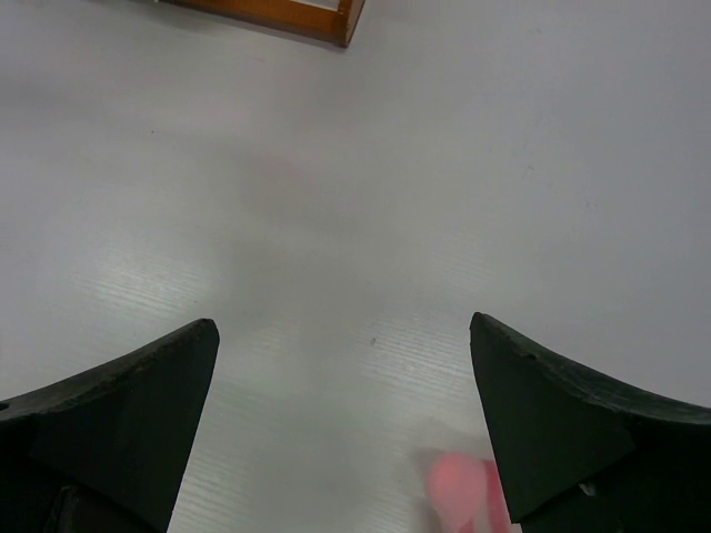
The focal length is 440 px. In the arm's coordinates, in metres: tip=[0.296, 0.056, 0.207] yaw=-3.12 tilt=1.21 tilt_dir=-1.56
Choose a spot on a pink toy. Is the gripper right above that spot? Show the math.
Pink toy: at (462, 482)
Going straight down, the gripper lands at: (349, 378)
Gap right in the image ~ 0.068 m
Gap up in the image ~ -0.065 m
Image right, in the arm's axes = (cos(yaw), sin(yaw)) = (cos(-3.12), sin(-3.12)) = (-1.000, -0.022)
Image up, in the arm's axes = (-sin(yaw), cos(yaw)) = (0.022, -1.000)
Move = gap right * image right + gap up * image up = 0.068 * (-1.000, -0.022) + (-0.065) * (0.022, -1.000) = (-0.069, 0.064) m
Target = tip + move = (0.296, 0.056) + (-0.069, 0.064) = (0.227, 0.120) m
Length of the move = sqrt((-0.069)**2 + 0.064**2) = 0.094 m
Lined up (within 0.02 m)? 0.094 >= 0.02, so no
